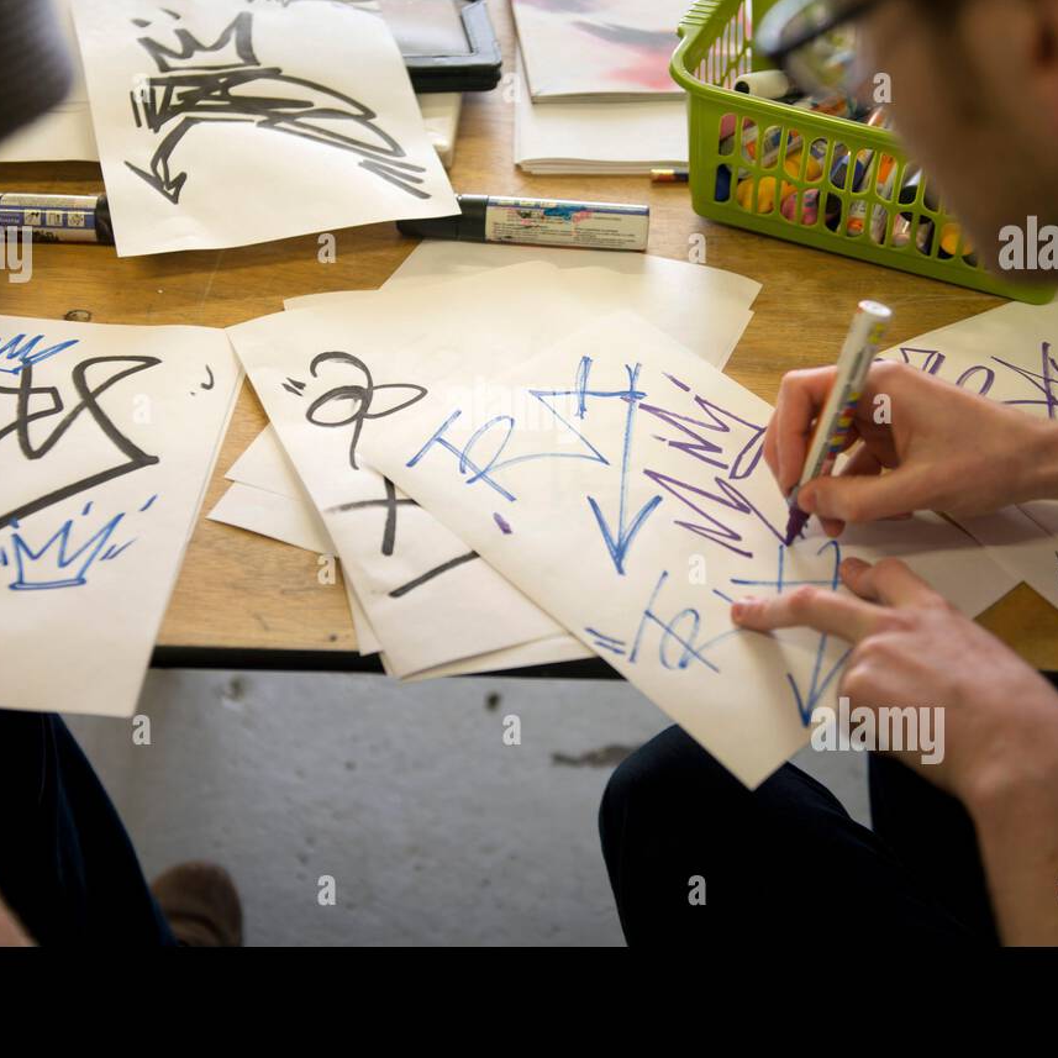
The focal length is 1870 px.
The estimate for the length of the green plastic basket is 10 inches.
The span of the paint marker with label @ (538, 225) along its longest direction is 6 inches.
